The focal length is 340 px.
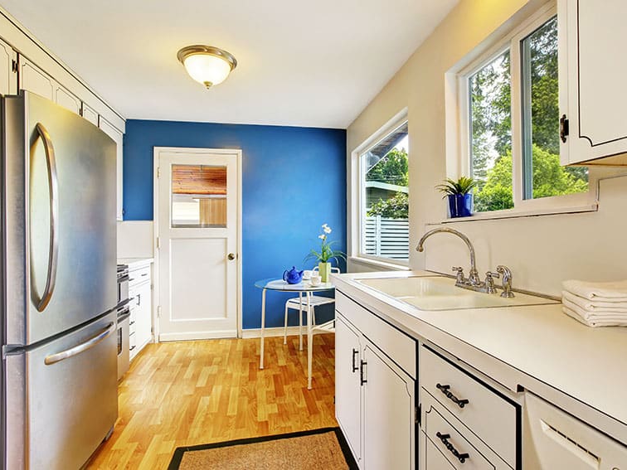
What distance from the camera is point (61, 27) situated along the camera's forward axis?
207 cm

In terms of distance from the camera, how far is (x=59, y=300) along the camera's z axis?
148 centimetres

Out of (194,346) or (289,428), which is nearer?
(289,428)

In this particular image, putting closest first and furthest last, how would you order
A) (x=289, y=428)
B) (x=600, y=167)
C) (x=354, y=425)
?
(x=600, y=167)
(x=354, y=425)
(x=289, y=428)

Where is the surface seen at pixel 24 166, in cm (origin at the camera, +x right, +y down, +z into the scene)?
(-110, -26, 134)

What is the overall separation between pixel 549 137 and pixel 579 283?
2.29 feet

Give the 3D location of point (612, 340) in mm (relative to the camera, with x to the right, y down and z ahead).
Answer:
(678, 239, 761)

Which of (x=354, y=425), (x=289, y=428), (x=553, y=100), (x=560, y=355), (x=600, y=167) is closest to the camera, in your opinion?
(x=560, y=355)

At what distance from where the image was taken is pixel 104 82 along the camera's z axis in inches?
111

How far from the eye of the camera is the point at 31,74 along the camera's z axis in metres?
2.15

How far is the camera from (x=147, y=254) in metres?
3.75

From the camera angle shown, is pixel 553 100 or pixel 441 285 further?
pixel 441 285

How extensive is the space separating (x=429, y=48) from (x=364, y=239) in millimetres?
2020

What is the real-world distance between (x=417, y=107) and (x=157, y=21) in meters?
1.65

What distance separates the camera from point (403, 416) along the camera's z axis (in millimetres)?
1132

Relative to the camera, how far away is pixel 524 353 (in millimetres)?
688

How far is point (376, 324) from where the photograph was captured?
1.38 meters

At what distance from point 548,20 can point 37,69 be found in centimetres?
282

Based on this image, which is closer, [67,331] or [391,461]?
[391,461]

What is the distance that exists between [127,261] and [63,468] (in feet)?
6.68

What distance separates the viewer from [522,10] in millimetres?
1392

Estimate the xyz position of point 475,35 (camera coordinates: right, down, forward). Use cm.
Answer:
(80, -98, 167)

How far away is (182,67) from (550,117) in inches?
94.0
